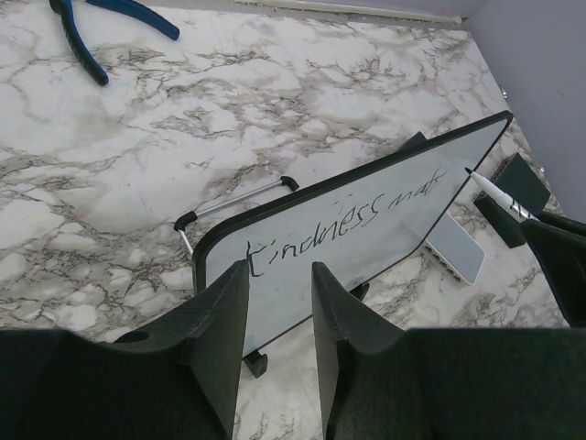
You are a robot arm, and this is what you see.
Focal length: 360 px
Query: depth from camera for point (32, 70)
Result: 35.2 centimeters
Query: Which of these is closer to the viewer: point (50, 111) or the pale grey block at (455, 247)? Not visible? Then just say None.
Result: point (50, 111)
Query: If you measured from the camera, would point (215, 181) or point (516, 269) be closer?
Result: point (215, 181)
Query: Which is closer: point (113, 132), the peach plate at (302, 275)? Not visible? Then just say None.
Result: None
